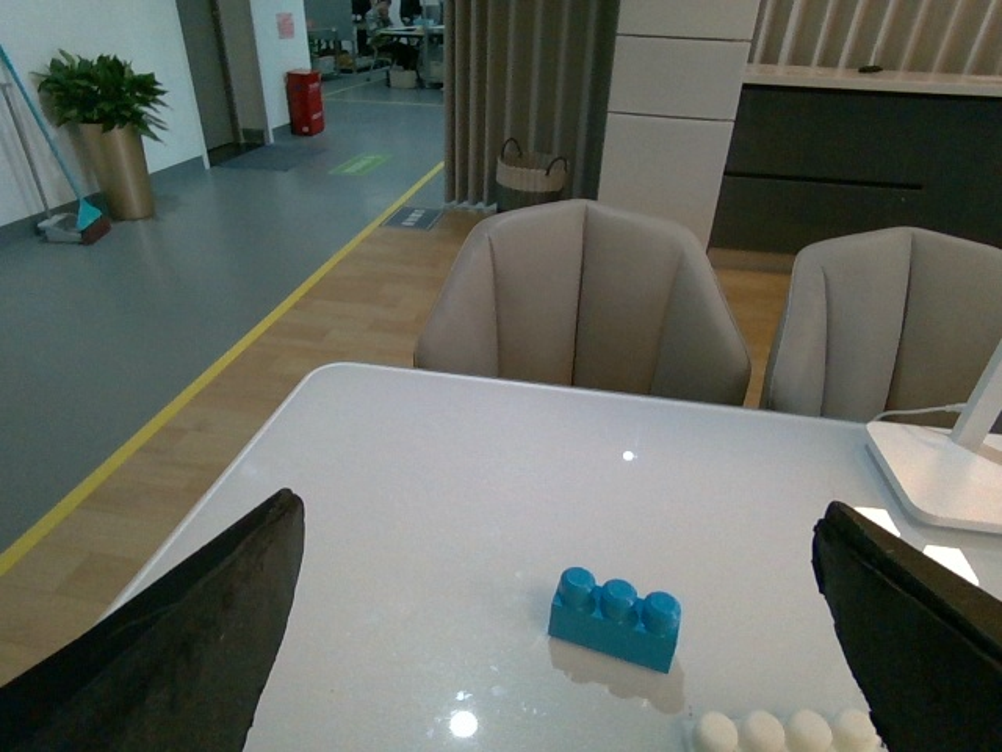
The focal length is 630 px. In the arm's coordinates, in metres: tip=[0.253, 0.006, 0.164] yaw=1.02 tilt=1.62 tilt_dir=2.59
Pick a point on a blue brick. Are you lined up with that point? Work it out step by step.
Blue brick: pixel (616, 619)
Spot straight below the gripper: below the image
Gap right in the image ≈ 0.084 m
Gap up in the image ≈ 0.241 m
Image right, in the arm's axes = (cos(yaw), sin(yaw)) = (cos(1.02), sin(1.02)) = (0.523, 0.852)
Image up, in the arm's axes = (-sin(yaw), cos(yaw)) = (-0.852, 0.523)
Move = gap right × image right + gap up × image up = 0.084 × (0.523, 0.852) + 0.241 × (-0.852, 0.523) = (-0.161, 0.198) m
Goal = tip + move = (0.253, 0.006) + (-0.161, 0.198) = (0.092, 0.204) m
Length of the move = √((-0.161)² + 0.198²) = 0.255 m
Lined up (within 0.02 m)? 0.255 ≥ 0.02, so no
